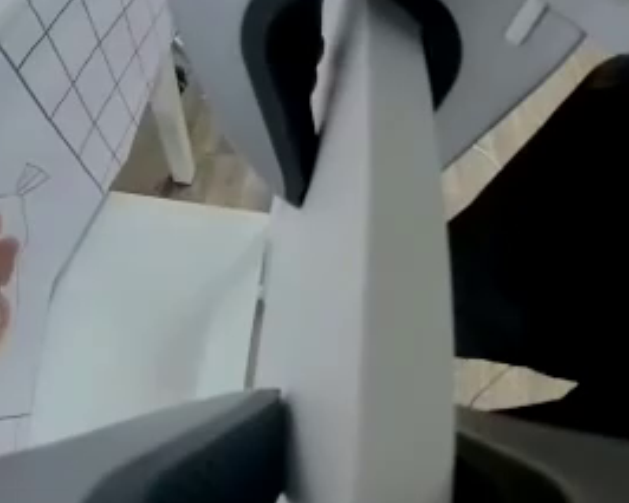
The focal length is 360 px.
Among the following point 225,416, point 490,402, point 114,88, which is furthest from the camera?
point 490,402

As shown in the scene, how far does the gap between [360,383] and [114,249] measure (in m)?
0.462

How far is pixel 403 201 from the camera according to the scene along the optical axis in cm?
8.7

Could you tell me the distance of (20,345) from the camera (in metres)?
0.308

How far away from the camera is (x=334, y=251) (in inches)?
3.90

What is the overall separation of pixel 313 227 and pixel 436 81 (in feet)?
0.199

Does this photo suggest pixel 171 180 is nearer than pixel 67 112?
No

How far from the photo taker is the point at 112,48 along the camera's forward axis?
34.5cm

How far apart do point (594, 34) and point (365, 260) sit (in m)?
0.072

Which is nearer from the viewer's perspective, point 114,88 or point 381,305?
point 381,305

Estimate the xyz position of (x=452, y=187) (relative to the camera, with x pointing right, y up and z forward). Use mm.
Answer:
(447, 201, 1097)

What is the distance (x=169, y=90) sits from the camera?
2.132ft

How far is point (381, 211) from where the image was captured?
85mm

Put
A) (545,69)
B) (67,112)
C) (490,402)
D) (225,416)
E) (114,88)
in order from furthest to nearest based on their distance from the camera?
(490,402) → (114,88) → (67,112) → (225,416) → (545,69)

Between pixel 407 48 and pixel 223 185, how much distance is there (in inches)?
36.53

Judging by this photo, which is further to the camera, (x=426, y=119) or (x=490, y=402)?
(x=490, y=402)

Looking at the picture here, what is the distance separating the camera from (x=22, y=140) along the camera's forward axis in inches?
9.93

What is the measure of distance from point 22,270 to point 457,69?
0.396m

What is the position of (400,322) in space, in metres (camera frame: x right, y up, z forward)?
(0.018, -0.015, 0.073)

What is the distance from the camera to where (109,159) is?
0.409m

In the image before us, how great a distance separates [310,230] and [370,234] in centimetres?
4.5

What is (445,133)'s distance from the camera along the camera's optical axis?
93 mm

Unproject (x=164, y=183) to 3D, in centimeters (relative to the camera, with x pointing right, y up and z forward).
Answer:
(-42.5, 19.0, 94.9)
